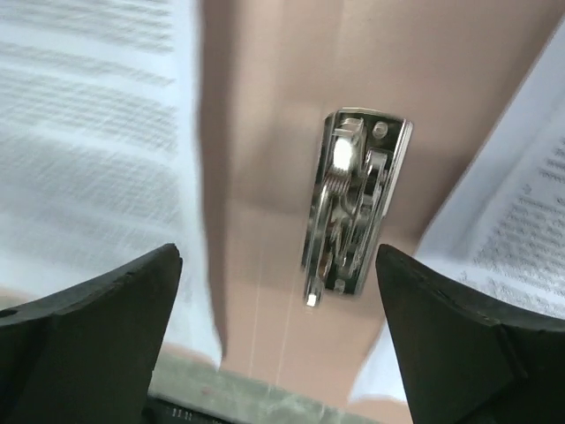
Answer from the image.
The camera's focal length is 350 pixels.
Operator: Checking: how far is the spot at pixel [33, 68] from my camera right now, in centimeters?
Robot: around 16.8 cm
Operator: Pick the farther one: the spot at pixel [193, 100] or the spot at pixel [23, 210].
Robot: the spot at pixel [23, 210]
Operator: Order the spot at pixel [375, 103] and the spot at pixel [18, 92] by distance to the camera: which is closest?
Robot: the spot at pixel [375, 103]
